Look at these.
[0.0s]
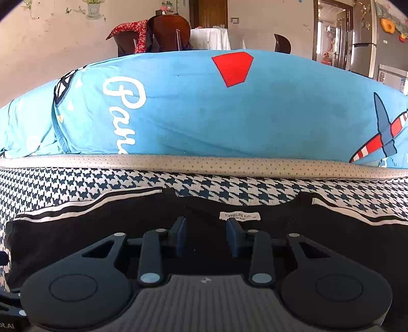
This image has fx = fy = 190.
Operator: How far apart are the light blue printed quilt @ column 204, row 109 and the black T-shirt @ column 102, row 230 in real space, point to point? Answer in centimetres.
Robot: approximately 20.7 centimetres
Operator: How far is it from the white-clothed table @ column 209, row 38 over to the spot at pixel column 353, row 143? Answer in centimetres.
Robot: approximately 159.3 centimetres
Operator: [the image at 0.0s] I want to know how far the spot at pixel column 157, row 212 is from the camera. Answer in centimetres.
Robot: approximately 19.1 centimetres
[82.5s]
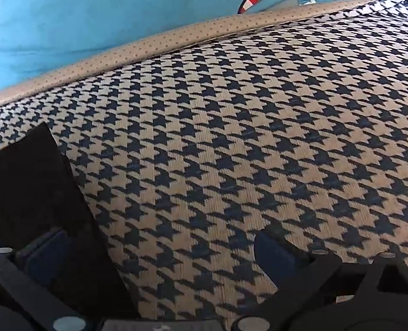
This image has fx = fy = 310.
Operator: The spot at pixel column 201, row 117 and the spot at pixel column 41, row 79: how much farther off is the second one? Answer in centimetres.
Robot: approximately 9.2 centimetres
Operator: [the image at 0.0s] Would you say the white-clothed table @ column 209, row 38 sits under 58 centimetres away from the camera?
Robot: no
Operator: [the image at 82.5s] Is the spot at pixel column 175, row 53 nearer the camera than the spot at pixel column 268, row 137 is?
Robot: no
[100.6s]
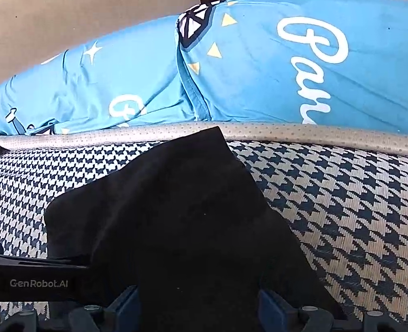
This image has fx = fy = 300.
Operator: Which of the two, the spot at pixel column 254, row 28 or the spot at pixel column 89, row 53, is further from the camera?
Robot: the spot at pixel column 89, row 53
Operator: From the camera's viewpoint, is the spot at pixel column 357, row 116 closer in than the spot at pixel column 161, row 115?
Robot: yes
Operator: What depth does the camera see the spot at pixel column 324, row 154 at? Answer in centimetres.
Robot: approximately 30.0 centimetres
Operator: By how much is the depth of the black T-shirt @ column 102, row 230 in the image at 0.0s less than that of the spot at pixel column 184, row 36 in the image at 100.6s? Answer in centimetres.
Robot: 21.3 centimetres
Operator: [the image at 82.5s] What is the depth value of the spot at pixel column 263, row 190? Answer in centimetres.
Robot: approximately 21.9 centimetres
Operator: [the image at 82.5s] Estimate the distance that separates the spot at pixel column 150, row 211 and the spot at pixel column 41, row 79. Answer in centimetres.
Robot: approximately 27.1 centimetres
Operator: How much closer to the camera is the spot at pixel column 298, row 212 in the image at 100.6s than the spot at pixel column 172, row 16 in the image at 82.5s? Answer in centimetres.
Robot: 13.2 centimetres
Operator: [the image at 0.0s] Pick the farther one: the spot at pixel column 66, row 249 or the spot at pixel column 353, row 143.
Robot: the spot at pixel column 353, row 143
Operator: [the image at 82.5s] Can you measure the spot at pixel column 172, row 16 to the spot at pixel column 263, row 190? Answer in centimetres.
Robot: approximately 27.0 centimetres
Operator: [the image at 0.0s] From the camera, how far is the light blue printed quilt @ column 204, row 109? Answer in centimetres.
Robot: approximately 26.1 centimetres
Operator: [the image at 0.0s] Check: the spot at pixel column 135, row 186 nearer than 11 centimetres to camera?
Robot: no
